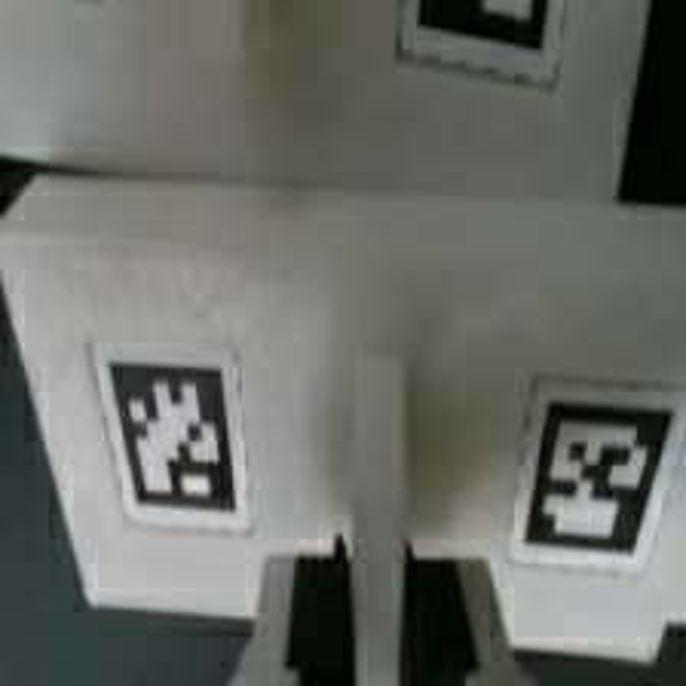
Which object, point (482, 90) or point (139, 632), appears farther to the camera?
point (139, 632)

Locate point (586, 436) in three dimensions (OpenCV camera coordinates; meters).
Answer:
(0.042, 0.010, 0.086)

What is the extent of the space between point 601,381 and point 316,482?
0.05m

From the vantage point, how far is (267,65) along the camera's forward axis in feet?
0.29

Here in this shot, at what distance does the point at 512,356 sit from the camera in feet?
0.27

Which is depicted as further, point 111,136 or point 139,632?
point 139,632

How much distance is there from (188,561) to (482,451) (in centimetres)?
5.9

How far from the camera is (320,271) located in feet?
0.26

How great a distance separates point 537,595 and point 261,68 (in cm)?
7.7

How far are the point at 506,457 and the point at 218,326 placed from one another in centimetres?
5.2

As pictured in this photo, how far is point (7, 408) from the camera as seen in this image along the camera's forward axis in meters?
0.12

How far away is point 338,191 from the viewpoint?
3.34 inches

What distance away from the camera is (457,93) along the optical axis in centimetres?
9.6

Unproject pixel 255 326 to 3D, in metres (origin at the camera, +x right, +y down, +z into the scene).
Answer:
(-0.016, -0.001, 0.081)

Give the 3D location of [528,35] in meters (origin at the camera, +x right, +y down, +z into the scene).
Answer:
(0.035, -0.033, 0.093)

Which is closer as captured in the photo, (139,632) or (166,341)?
(166,341)

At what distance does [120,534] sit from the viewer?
0.10 meters

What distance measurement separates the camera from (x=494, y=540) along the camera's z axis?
9.3cm

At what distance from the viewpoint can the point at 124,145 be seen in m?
0.08
